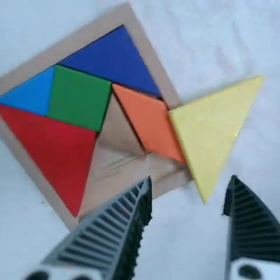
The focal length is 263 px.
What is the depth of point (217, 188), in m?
0.196
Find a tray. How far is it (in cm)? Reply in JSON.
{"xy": [81, 41], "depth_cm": 16.8}
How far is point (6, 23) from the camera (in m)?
0.166
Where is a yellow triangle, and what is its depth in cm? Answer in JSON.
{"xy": [214, 134], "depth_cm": 17.4}
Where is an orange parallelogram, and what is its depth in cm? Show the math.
Pixel: (151, 122)
Opposite edges: (134, 132), (168, 113)
Size in pixels = √((168 - 134)² + (132 - 113)²) = 39 px
True size ≈ 2.6 cm
Depth = focal length × true size / size in pixels = 263 × 2.6 / 39 = 17.5 cm
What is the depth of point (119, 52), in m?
0.166
